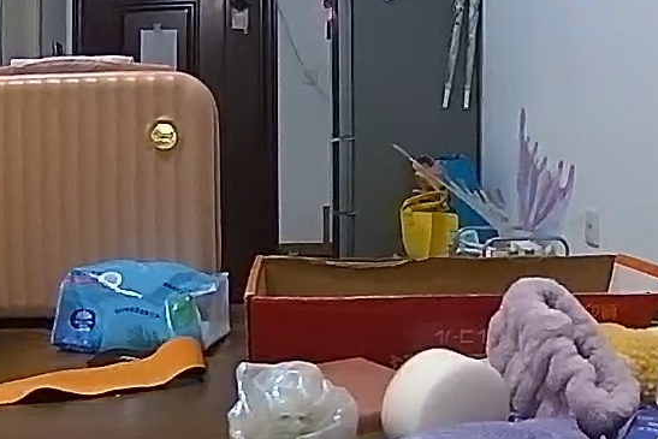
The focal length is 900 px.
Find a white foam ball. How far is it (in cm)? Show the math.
Position in the image: (443, 390)
Edge pixels: (381, 400), (501, 377)
Apparent span = sqrt((501 - 381)**2 + (400 - 377)**2) = 122 px
Actual span ~ 6.1 cm
Depth = focal length * actual span / apparent span = 900 * 6.1 / 122 = 45.0 cm
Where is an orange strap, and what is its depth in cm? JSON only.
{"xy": [46, 384], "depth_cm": 59.5}
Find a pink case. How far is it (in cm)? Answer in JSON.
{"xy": [70, 191], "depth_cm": 80.9}
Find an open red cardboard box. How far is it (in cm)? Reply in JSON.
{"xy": [647, 300], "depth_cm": 55.8}
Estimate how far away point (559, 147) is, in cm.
248.0
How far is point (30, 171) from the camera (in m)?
0.803
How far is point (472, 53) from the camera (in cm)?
336.0
